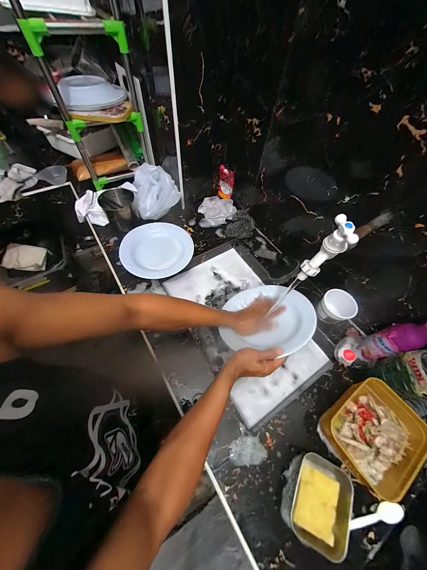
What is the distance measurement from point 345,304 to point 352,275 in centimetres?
8.8

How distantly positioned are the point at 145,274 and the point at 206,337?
0.948 feet

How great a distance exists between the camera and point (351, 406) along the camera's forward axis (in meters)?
0.496

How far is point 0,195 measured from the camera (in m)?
0.850

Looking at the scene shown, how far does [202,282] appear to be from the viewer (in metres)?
0.764

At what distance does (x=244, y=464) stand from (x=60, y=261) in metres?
1.516

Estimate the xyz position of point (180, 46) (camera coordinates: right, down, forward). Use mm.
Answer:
(-82, -588, 491)

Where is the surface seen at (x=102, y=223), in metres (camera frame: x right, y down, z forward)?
(-0.436, -0.243, 0.786)

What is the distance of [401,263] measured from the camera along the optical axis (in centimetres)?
45.4

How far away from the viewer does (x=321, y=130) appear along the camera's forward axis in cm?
48.1

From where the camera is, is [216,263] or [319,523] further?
[216,263]

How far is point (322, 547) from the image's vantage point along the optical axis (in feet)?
1.221

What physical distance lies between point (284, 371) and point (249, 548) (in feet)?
1.230

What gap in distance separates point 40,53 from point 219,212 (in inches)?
24.77

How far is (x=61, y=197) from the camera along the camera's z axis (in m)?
0.926

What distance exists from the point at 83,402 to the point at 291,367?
55.9 centimetres

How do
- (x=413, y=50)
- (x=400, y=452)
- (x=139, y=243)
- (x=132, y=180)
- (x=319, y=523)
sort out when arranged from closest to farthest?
(x=413, y=50) → (x=319, y=523) → (x=400, y=452) → (x=139, y=243) → (x=132, y=180)

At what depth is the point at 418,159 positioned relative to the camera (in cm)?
35.9

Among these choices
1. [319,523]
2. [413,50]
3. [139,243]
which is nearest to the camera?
[413,50]

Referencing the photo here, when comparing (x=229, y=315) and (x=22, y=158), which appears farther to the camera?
(x=22, y=158)

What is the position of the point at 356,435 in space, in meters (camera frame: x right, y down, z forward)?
(0.327, 0.343, 0.456)

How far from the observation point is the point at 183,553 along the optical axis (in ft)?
2.417

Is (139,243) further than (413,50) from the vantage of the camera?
Yes
